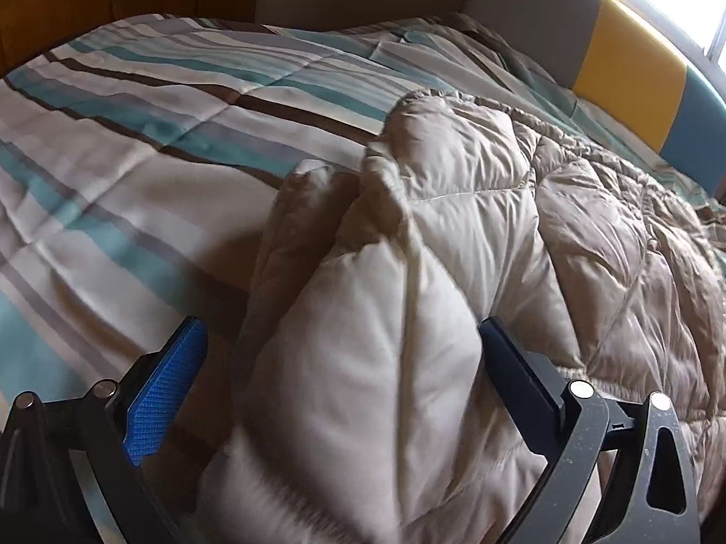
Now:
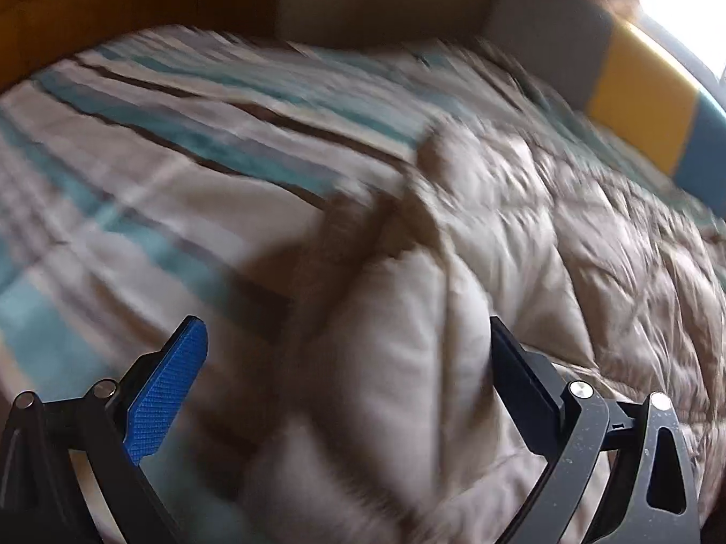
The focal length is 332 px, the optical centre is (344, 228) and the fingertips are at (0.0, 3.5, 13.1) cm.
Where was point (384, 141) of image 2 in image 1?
[357, 118]
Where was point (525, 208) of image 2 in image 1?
[506, 189]
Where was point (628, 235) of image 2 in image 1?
[620, 216]
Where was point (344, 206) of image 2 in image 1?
[297, 188]
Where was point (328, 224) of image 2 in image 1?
[282, 209]
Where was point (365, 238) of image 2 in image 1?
[324, 225]
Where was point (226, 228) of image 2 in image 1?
[186, 219]
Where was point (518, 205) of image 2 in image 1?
[497, 187]
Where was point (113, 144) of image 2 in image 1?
[79, 139]
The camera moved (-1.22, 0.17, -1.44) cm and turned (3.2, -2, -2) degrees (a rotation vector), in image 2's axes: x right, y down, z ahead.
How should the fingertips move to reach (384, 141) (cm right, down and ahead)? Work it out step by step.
Same point in image 1: (357, 118)
Lens distortion: too large to triangulate
Estimated depth ≈ 29.5 cm
Right of the camera ≈ 3.7 cm
Down from the camera ≈ -8.0 cm
Offset = (right, down, depth) - fingertips = (3.7, -8.0, 29.5) - (0.0, 3.5, 13.1) = (3.7, -11.5, 16.4) cm
Is that point where the fingertips would close? no
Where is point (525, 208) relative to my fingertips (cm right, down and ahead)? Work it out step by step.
Same point in image 1: (506, 189)
Lens distortion: too large to triangulate
Estimated depth ≈ 14.5 cm
Right of the camera ≈ 8.9 cm
Down from the camera ≈ -1.0 cm
Offset = (right, down, depth) - fingertips = (8.9, -1.0, 14.5) - (0.0, 3.5, 13.1) = (8.9, -4.5, 1.4) cm
Is that point where the fingertips would close? no
